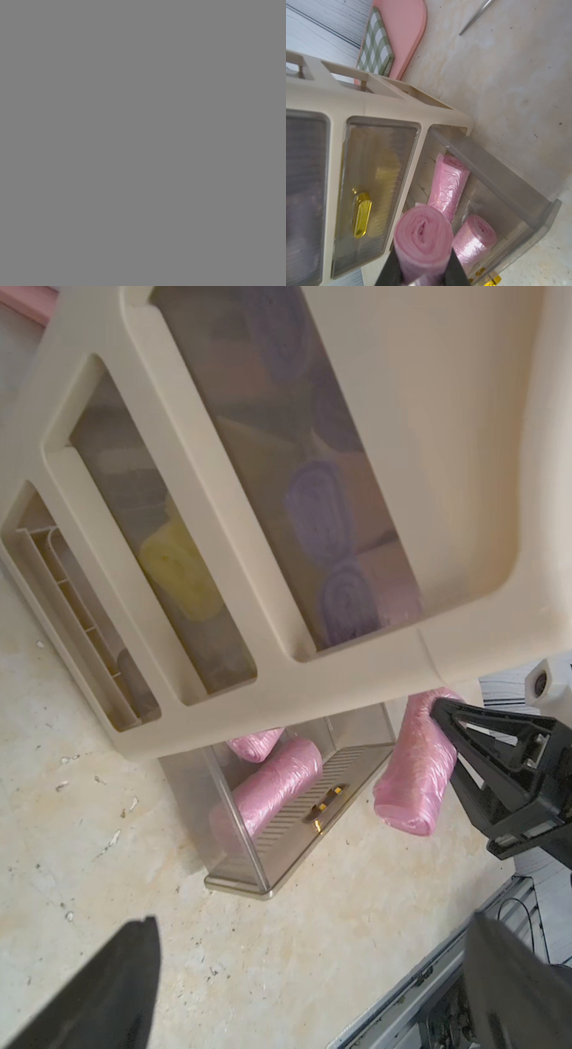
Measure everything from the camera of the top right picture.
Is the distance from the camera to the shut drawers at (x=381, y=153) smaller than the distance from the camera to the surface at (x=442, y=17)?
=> Yes
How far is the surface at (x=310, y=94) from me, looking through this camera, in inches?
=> Estimated at 3.6 inches.
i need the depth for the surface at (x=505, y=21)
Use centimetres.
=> I'd say 17.7 centimetres.
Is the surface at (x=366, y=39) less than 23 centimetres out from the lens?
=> No
